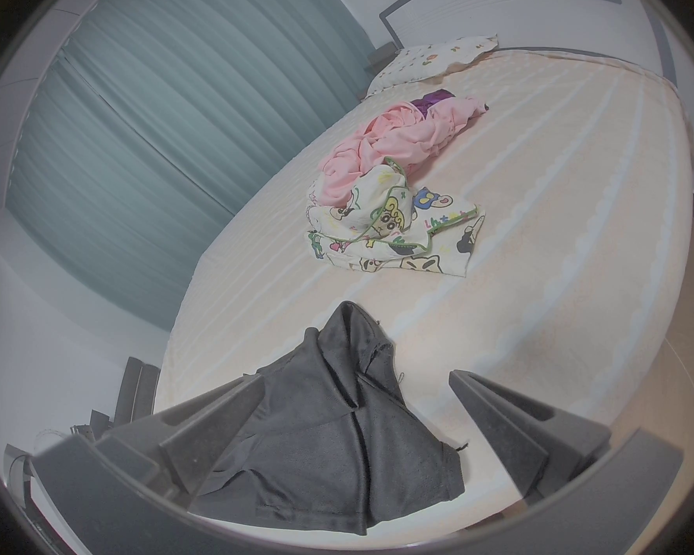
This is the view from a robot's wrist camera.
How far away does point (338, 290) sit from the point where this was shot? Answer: Along the camera's viewing axis, point (338, 290) is 26.4 cm out.
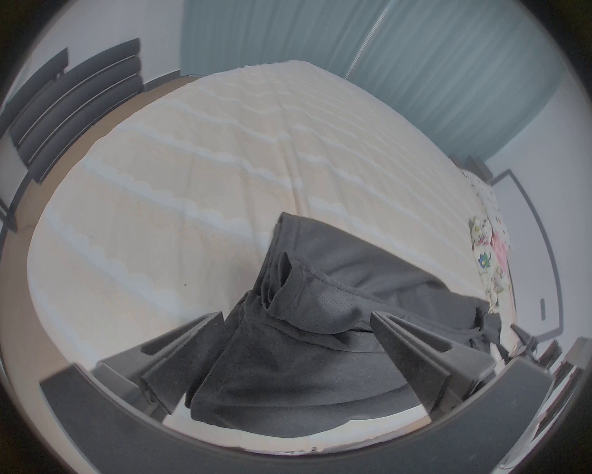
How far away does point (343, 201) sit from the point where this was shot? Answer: Along the camera's viewing axis, point (343, 201) is 19.1 cm out.
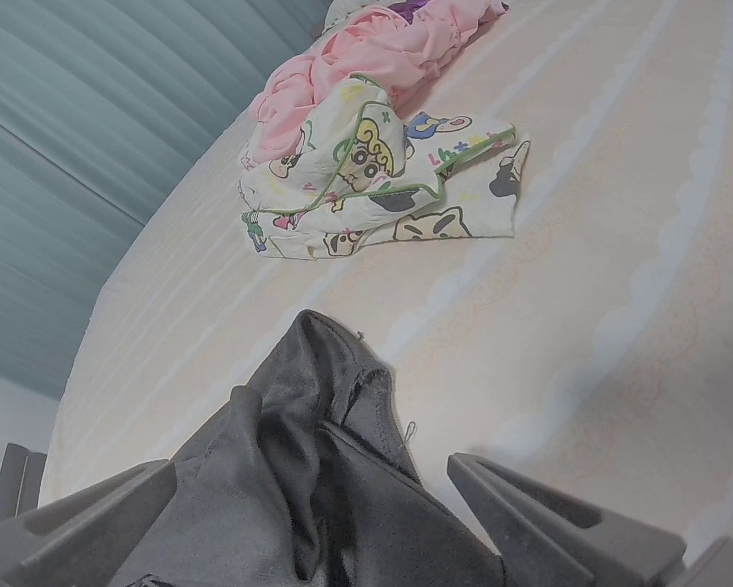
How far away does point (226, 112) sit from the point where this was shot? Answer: Along the camera's viewing axis, point (226, 112) is 124.2 cm out.
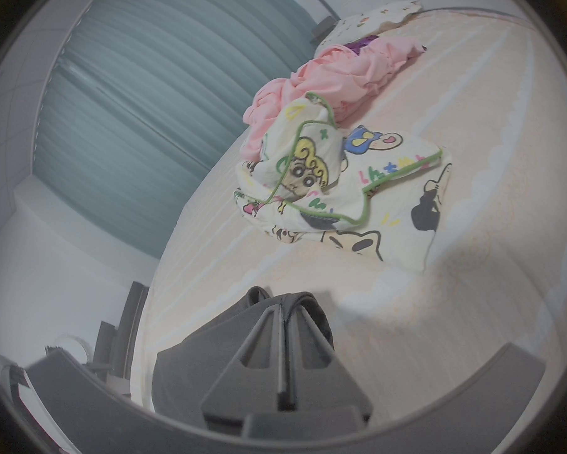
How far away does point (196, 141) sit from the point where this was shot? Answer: Along the camera's viewing axis, point (196, 141) is 125.9 cm out.
